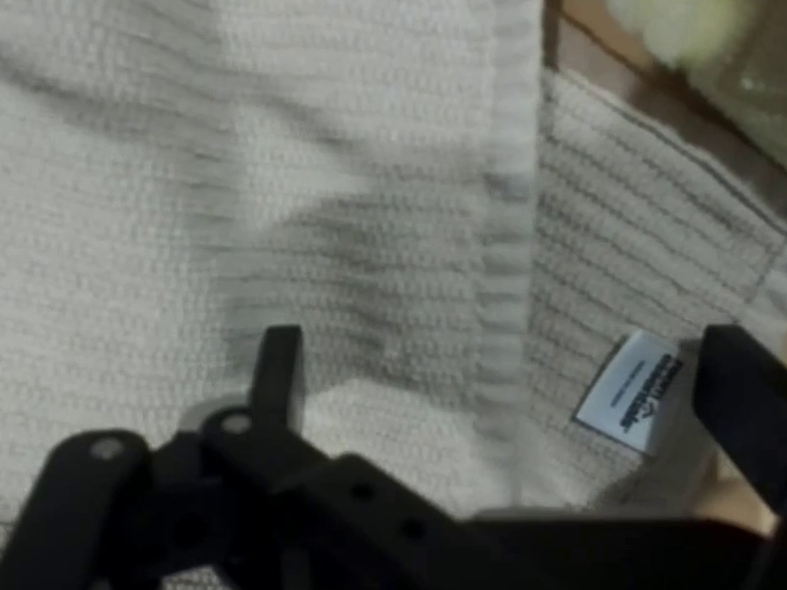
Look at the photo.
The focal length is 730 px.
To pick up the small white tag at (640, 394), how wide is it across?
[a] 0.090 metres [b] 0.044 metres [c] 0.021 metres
[c]
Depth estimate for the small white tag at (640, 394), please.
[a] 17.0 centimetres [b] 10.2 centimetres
[a]
